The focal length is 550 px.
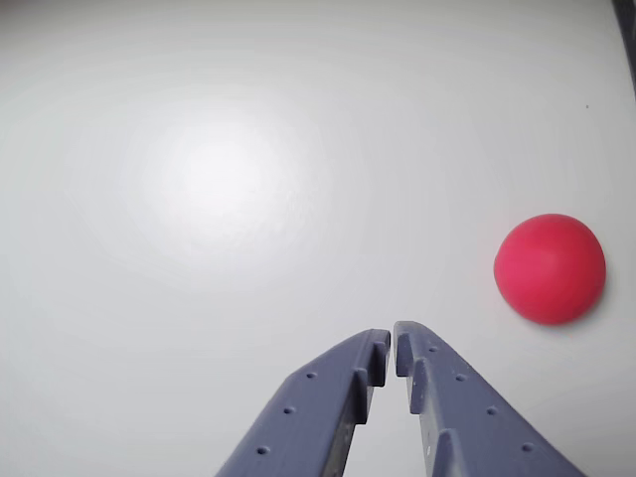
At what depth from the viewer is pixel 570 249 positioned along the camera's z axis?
0.250 m

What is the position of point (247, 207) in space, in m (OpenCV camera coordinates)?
(-0.061, -0.015, 0.299)

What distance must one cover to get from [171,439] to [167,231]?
12.5 centimetres

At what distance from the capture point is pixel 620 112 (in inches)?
11.89

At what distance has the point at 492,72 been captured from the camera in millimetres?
305

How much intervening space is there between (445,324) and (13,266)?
0.280 m

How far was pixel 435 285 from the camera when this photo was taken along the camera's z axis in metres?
0.298

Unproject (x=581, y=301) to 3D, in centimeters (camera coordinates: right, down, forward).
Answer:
(11.2, 3.3, 25.0)

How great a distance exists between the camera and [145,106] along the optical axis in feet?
0.999

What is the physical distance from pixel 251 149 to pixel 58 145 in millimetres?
136

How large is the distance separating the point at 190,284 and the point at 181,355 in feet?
0.136

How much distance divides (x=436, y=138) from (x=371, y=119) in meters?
0.039

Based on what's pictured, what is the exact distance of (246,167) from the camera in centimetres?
30.1

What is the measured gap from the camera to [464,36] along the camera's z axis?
1.006ft

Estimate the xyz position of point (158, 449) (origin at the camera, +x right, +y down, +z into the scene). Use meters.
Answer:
(-0.121, 0.130, 0.286)

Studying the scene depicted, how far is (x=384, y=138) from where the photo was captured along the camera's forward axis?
0.303 metres

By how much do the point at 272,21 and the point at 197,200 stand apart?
0.119 m

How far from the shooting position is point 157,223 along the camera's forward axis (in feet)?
0.977
